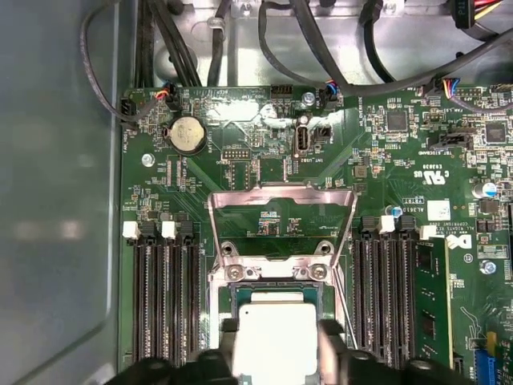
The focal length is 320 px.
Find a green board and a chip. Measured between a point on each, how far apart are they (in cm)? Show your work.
Green board: pixel (377, 154), depth ≈ 18.5 cm
Chip: pixel (396, 118), depth ≈ 18.6 cm
Offset in the image plane ≈ 2.5 cm
Depth offset = 18.6 − 18.5 = 0.1 cm
Distance = √(offset in the image plane² + depth offset²) = √(2.5² + 0.1²) = 2.5 cm
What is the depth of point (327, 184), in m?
0.185
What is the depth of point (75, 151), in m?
0.145
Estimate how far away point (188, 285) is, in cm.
17.9
